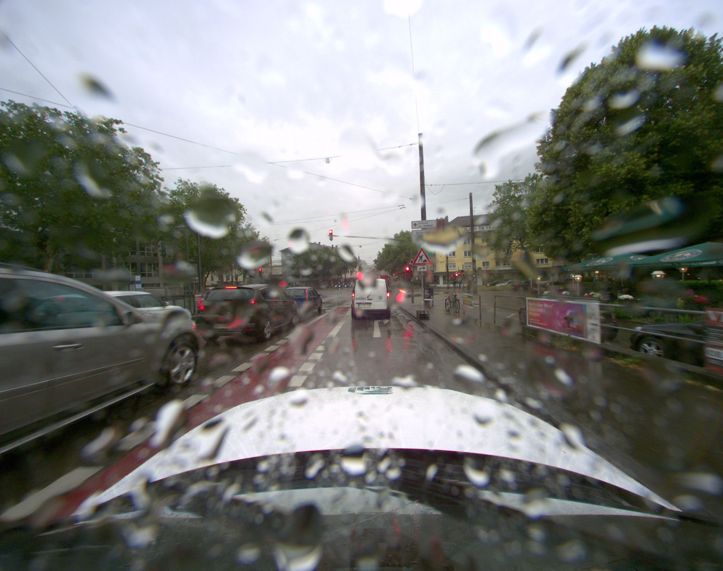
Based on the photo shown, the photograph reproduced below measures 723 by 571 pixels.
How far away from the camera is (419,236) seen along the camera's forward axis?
1901 centimetres

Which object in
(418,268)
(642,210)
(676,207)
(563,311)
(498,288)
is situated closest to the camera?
(563,311)

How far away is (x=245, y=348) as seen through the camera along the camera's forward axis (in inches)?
271

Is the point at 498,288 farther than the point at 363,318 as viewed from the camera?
Yes

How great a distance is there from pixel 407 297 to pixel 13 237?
2119 inches

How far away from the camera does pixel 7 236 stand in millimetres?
31580

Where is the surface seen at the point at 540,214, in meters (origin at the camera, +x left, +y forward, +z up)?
(-14.28, 22.25, 5.62)

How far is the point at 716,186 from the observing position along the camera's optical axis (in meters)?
15.5

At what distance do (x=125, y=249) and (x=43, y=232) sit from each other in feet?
27.4

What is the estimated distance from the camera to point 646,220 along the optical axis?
55.6 feet

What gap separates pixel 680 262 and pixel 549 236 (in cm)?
1238

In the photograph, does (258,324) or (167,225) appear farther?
(167,225)

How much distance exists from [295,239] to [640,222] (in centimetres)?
2404

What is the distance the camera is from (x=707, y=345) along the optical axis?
3621mm

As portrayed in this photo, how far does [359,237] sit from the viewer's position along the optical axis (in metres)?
22.4

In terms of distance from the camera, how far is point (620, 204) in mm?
16858

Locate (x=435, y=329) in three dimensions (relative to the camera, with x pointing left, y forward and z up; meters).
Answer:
(-2.15, 8.39, -1.39)

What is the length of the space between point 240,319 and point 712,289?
23318mm

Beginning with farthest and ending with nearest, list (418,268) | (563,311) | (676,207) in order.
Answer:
(676,207), (418,268), (563,311)

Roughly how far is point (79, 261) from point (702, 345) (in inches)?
2103

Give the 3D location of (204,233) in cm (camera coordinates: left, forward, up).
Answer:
(3090, 5162, 952)

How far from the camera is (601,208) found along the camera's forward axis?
57.8 ft

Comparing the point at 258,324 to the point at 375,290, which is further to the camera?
the point at 375,290
